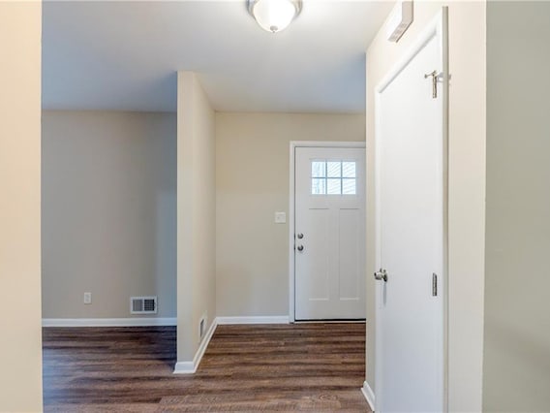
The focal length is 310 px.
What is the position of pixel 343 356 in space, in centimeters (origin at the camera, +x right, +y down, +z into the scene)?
(57, 126, 258)

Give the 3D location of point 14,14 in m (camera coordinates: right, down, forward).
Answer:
(-0.63, -0.46, 0.77)

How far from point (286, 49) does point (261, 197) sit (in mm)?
1684

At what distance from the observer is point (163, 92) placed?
9.26 feet

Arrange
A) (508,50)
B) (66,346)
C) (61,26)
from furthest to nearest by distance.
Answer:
(66,346)
(61,26)
(508,50)

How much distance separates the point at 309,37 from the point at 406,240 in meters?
1.32

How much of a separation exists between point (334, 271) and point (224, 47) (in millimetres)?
2443

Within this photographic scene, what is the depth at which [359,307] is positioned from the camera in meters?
3.40

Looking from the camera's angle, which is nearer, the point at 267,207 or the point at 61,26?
the point at 61,26

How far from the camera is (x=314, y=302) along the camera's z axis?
340cm

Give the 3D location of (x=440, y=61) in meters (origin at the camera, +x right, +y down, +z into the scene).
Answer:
(0.59, -0.52, 1.09)

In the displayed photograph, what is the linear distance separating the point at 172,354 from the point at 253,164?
6.49 feet

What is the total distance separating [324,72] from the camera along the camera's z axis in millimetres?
2346

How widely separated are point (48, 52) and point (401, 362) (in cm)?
281

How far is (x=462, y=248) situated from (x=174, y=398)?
1990mm

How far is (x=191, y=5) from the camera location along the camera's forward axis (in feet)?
5.21

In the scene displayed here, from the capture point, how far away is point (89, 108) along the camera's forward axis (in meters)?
3.28

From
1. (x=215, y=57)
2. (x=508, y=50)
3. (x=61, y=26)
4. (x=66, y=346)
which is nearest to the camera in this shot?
(x=508, y=50)

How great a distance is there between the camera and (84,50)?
6.79ft

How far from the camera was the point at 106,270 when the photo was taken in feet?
11.0

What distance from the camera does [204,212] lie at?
113 inches

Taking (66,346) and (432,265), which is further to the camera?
(66,346)

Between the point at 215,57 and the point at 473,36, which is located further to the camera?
the point at 215,57
